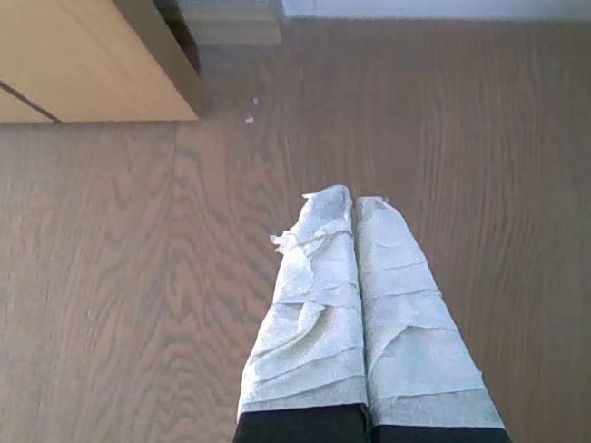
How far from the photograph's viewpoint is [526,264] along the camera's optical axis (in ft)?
2.043

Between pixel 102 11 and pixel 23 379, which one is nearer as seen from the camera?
pixel 102 11

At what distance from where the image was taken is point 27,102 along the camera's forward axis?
0.577m

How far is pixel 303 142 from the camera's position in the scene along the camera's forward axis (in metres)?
0.653

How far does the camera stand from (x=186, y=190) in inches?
25.53

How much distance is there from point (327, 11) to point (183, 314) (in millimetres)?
370

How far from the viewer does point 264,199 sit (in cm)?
64.6

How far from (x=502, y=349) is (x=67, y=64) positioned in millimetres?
496

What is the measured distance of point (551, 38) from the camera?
2.157 feet

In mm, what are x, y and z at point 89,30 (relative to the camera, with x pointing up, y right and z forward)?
(135, -146, 418)

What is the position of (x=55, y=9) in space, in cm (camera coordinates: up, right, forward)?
(13.8, -15.7, 38.6)

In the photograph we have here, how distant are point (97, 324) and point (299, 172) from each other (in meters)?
0.273

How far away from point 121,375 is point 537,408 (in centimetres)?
43.5

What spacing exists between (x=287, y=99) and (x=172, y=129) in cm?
13.2

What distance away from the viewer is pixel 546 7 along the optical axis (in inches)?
25.27

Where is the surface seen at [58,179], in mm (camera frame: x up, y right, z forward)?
(46, -263, 653)

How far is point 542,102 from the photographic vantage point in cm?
64.8

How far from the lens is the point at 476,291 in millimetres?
621

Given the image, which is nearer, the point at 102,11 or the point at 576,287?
the point at 102,11

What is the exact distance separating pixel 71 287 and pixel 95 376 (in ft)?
0.326

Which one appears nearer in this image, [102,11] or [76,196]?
[102,11]
